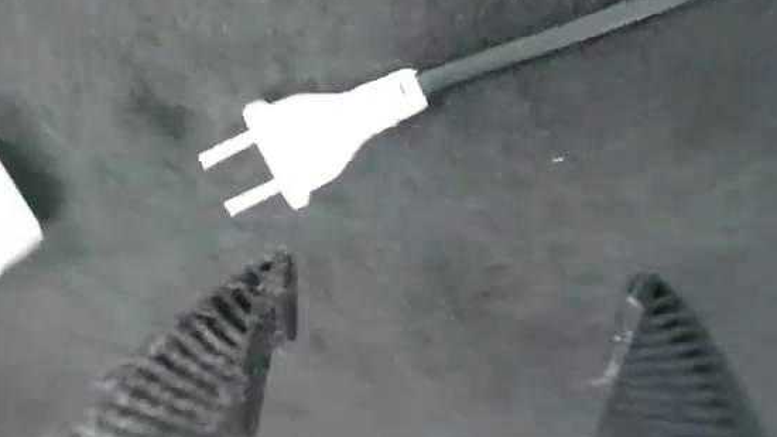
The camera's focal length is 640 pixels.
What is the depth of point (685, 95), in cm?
13.9
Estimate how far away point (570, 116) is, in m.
0.14
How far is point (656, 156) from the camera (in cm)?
14.4
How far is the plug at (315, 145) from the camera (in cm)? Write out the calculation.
Real span ≈ 2.1 cm
Endpoints: (305, 95), (324, 183)
Span in pixels = √((324 − 305)² + (183 − 95)²) = 90 px
Distance = focal length × real span / span in pixels = 640 × 2.1 / 90 = 14.9 cm
